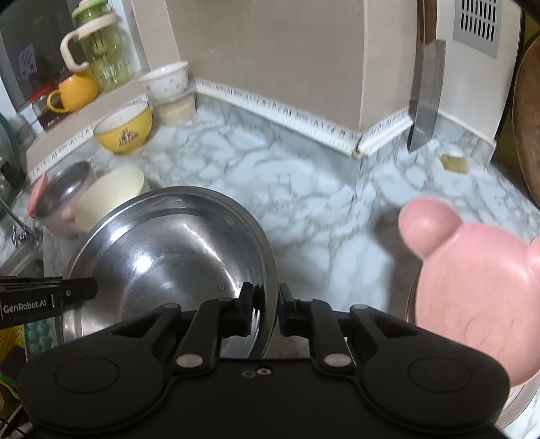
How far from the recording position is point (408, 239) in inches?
7.65

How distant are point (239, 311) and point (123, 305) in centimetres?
13.4

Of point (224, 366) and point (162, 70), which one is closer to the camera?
point (224, 366)

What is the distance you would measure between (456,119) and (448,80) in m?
0.07

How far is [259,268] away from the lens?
0.14 metres

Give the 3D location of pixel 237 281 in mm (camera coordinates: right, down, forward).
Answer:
(-19, 36, 173)

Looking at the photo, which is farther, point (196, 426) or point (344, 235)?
point (344, 235)

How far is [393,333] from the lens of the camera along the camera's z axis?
0.07 m

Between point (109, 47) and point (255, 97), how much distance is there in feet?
1.25

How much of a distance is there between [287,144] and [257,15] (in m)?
0.20

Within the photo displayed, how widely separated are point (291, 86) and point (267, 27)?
3.56 inches

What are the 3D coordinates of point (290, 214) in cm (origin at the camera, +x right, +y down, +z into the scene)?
(3.0, -1.8, 29.5)

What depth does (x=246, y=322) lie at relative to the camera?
0.307 feet

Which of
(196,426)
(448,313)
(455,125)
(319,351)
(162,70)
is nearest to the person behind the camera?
(196,426)

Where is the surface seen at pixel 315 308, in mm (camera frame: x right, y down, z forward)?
(20, 30, 93)

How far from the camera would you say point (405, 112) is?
30.7 cm

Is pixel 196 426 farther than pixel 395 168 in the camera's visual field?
No

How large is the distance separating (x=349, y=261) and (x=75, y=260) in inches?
9.99

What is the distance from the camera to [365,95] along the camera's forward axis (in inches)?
8.84

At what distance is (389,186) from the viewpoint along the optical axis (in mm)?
307

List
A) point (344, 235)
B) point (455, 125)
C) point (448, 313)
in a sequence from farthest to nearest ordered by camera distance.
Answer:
1. point (455, 125)
2. point (344, 235)
3. point (448, 313)

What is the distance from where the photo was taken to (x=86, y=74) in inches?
14.40

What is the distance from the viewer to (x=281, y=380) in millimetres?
51
